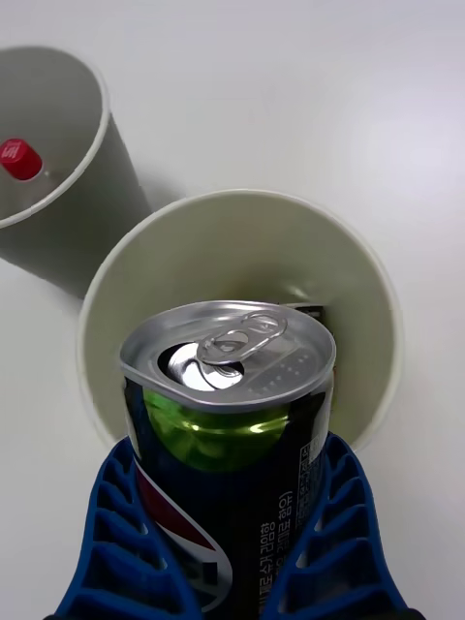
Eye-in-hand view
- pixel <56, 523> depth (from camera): 17 in
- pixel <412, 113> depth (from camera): 21 in
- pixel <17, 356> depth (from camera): 20 in
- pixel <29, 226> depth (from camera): 12 in
